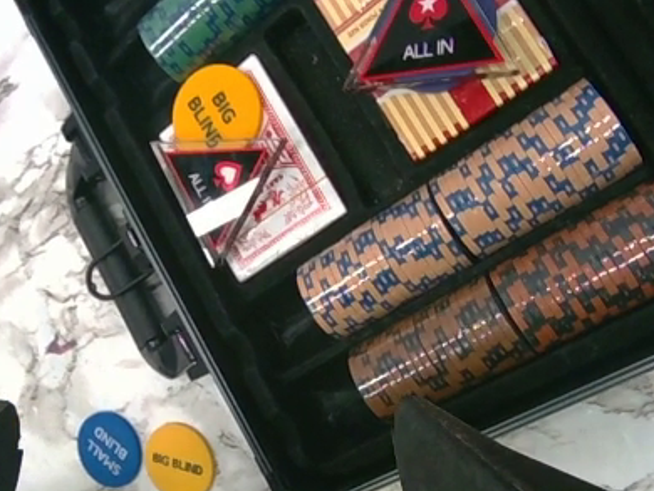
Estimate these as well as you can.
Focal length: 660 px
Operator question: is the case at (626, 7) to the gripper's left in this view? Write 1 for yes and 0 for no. 0
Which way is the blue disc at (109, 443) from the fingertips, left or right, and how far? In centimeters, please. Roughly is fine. Close to 7 cm to the left.
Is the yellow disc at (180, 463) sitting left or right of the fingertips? Left, as far as I can tell.
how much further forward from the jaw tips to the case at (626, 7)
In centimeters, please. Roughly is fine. Approximately 14 cm.
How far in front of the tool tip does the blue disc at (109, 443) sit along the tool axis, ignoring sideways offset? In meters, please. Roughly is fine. That'd be 0.13 m.
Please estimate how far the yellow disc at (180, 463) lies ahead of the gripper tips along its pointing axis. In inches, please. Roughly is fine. Approximately 4 in.
